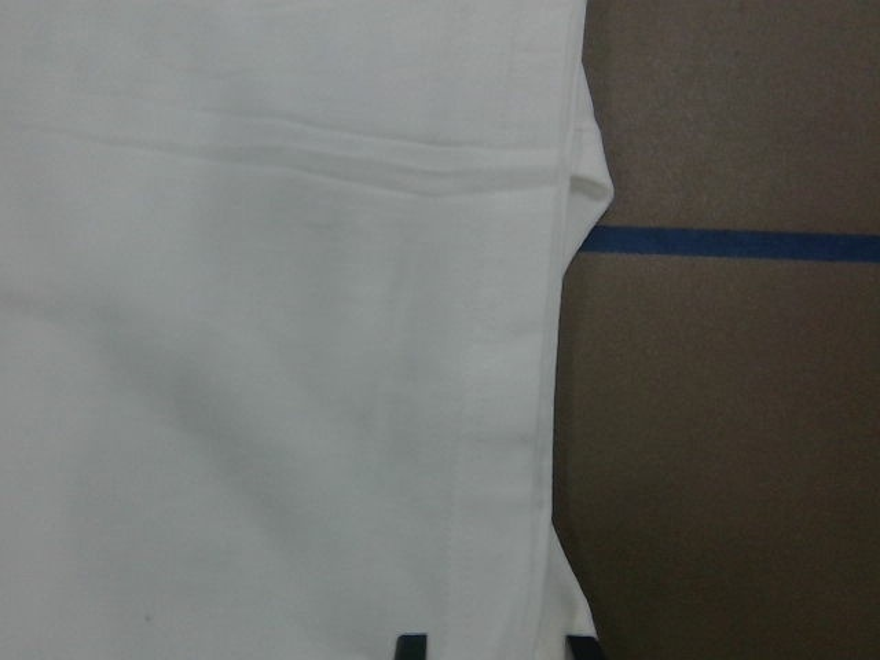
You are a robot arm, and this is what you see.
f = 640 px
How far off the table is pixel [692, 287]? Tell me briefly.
Measured up from the table, pixel [692, 287] is at 0.0 cm.

